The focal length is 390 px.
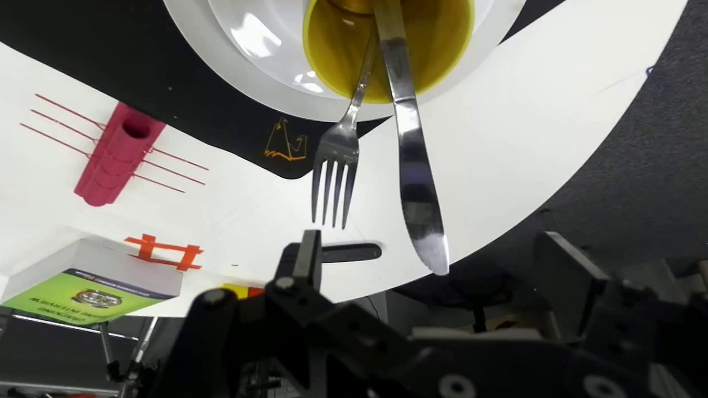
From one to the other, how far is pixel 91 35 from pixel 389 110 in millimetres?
248

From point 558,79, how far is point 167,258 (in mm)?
618

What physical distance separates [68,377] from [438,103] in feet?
7.59

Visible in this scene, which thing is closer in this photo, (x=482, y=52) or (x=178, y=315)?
(x=482, y=52)

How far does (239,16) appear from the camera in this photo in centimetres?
26.1

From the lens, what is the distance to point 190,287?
76.3 centimetres

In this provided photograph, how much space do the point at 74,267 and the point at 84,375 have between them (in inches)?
71.86

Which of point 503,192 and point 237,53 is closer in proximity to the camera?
point 237,53

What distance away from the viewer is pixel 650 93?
1.35m

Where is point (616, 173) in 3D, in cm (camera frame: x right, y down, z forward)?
(117.9, -11.7, 174.9)

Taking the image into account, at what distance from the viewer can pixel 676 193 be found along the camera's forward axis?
1.91m

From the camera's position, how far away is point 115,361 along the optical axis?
55.02 inches

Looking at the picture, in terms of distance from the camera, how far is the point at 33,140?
1.294 feet

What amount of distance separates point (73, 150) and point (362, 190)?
326mm

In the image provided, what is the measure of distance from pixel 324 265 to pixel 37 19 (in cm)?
51.8

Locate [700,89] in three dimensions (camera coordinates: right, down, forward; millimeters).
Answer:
(1192, -379, 1343)

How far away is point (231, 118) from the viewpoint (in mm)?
375

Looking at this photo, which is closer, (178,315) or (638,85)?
(638,85)

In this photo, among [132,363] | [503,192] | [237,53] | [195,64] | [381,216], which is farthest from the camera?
[132,363]

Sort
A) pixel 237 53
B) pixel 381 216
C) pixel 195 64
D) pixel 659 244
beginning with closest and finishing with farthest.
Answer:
1. pixel 237 53
2. pixel 195 64
3. pixel 381 216
4. pixel 659 244

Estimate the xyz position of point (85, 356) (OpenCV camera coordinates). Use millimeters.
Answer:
(-1365, 804, 1955)

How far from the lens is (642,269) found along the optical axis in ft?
8.86

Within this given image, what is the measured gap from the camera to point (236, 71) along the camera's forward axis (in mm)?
300
